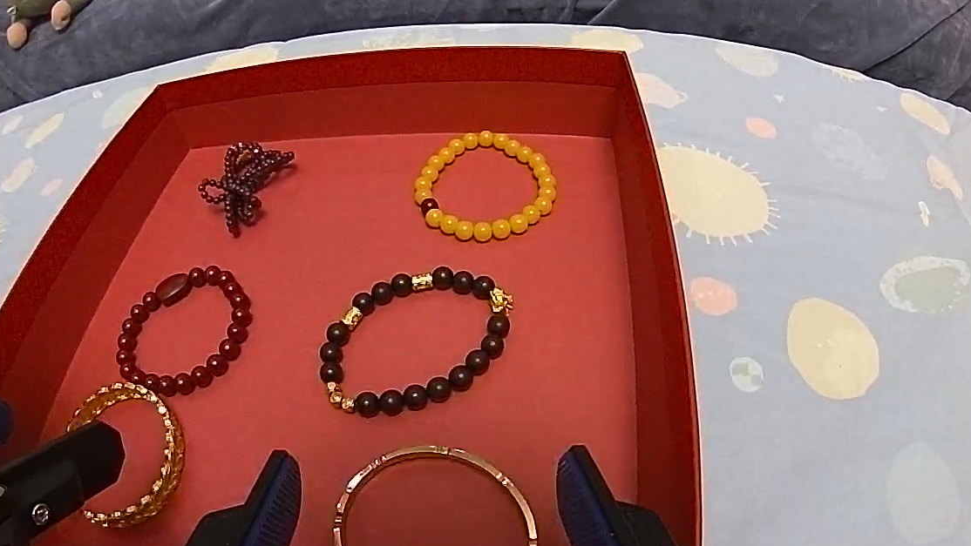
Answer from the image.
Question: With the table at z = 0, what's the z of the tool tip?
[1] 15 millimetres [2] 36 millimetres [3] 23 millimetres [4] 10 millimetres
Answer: [2] 36 millimetres

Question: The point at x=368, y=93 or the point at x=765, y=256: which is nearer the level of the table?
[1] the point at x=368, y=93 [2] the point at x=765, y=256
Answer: [2] the point at x=765, y=256

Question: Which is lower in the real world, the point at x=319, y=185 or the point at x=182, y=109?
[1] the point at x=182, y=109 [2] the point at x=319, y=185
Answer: [2] the point at x=319, y=185

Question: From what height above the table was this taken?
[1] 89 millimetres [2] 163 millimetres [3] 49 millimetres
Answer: [2] 163 millimetres

